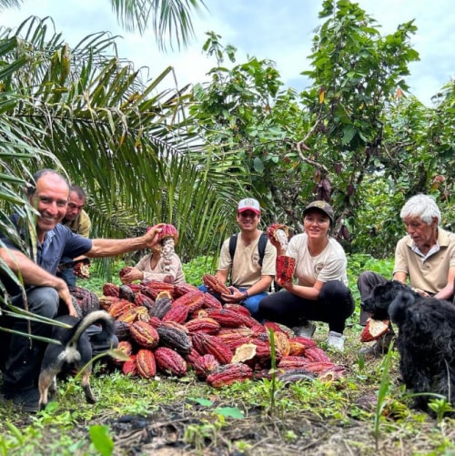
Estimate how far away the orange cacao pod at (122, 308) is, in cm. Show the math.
Edge pixels: (112, 316), (133, 302)
Physical size ≈ 21.9 cm
Apparent size = sqrt((133 - 112)^2 + (316 - 302)^2) = 25 px
Focal length ≈ 520 px
Distance = focal length * physical size / apparent size = 520 * 21.9 / 25 = 455.5 cm
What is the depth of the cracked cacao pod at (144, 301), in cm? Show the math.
Edge pixels: (134, 295), (153, 303)
Physical size ≈ 19.0 cm
Apparent size = sqrt((153 - 134)^2 + (303 - 295)^2) = 21 px
Distance = focal length * physical size / apparent size = 520 * 19.0 / 21 = 470.5 cm
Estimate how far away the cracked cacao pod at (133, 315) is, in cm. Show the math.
Edge pixels: (116, 319), (149, 315)
Physical size ≈ 27.7 cm
Apparent size = sqrt((149 - 116)^2 + (319 - 315)^2) = 33 px
Distance = focal length * physical size / apparent size = 520 * 27.7 / 33 = 436.5 cm
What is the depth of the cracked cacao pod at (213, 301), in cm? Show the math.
Edge pixels: (203, 303), (221, 303)
Physical size ≈ 16.7 cm
Apparent size = 221 - 203 = 18 px
Distance = focal length * physical size / apparent size = 520 * 16.7 / 18 = 482.4 cm
